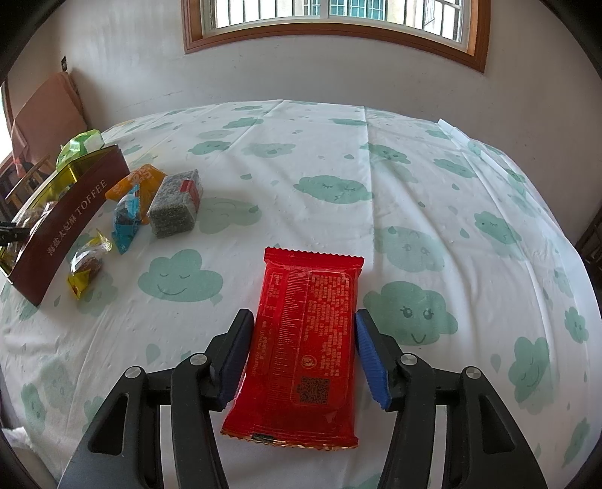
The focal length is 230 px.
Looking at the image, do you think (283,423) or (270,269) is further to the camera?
(270,269)

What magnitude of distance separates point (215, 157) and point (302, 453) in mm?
300

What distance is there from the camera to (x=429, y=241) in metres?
0.167

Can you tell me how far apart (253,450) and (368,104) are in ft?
3.925

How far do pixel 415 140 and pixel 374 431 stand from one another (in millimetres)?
382

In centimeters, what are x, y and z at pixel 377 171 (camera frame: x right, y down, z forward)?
(8.3, -9.1, 23.2)

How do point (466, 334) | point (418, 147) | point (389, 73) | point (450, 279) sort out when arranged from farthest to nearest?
point (389, 73), point (418, 147), point (450, 279), point (466, 334)

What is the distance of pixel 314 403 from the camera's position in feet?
0.287

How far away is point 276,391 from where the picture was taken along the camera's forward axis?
9.1 cm

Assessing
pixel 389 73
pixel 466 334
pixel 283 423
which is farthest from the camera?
pixel 389 73

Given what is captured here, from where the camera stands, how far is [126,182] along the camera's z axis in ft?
0.581

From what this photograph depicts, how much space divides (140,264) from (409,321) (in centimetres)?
19.9

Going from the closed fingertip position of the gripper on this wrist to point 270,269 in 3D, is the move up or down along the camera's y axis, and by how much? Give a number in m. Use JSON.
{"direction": "up", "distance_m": 0.028}

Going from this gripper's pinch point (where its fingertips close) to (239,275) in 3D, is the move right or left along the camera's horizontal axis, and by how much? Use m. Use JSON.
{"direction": "left", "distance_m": 0.042}

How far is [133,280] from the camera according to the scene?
0.143m

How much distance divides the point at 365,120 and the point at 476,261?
31.8 cm

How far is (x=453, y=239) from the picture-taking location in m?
0.170

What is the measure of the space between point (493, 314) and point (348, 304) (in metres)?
0.117

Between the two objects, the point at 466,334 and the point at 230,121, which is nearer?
the point at 466,334

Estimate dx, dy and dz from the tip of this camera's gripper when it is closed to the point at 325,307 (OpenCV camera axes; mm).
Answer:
(11, -9, -10)

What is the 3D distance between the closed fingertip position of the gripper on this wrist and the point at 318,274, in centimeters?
2.7

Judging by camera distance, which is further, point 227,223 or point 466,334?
point 227,223

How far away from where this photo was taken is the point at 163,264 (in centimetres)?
15.3

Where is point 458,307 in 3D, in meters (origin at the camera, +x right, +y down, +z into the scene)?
(0.107, 0.036, 0.130)

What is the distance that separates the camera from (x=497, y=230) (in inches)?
7.08

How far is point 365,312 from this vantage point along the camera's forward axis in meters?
0.114

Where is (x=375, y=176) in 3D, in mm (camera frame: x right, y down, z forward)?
(77, -82, 226)
